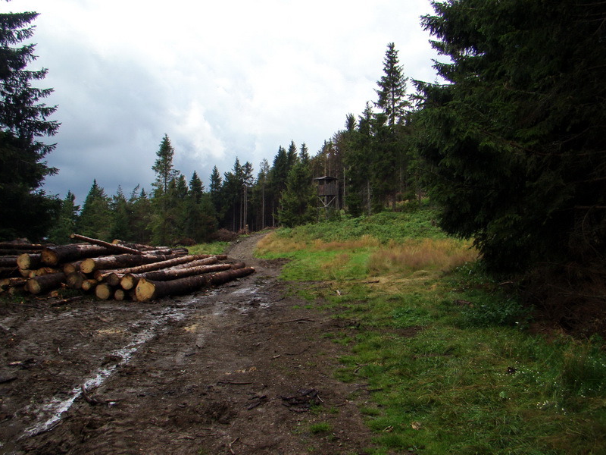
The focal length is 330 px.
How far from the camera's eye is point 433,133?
6974 mm

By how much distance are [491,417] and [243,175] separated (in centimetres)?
6990

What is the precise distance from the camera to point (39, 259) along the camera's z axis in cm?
1004

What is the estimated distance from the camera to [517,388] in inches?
148

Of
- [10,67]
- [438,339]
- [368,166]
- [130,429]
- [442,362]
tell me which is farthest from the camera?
[368,166]

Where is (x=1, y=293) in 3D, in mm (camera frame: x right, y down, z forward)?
(-8654, 1900, 9272)

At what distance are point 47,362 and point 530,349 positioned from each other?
7.14 meters

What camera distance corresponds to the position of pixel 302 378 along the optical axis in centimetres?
471

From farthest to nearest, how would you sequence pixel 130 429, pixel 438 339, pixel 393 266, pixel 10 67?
pixel 10 67 > pixel 393 266 > pixel 438 339 > pixel 130 429

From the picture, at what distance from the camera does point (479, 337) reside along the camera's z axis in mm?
5444

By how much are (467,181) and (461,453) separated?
19.0 feet

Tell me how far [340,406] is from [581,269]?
450cm

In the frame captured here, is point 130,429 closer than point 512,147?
Yes

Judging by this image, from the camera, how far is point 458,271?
10765 mm

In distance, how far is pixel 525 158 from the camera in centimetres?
593

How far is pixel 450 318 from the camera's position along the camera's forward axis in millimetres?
6633

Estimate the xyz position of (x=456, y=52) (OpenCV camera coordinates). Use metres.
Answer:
(4.84, -5.53, 10.63)

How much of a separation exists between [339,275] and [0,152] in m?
16.9

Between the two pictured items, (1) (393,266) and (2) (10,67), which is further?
(2) (10,67)

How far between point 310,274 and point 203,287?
4979mm

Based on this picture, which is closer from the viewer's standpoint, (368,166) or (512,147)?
(512,147)

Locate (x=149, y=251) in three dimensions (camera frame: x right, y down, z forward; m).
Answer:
(-7.52, 1.16, 16.01)

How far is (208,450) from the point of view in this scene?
306 cm
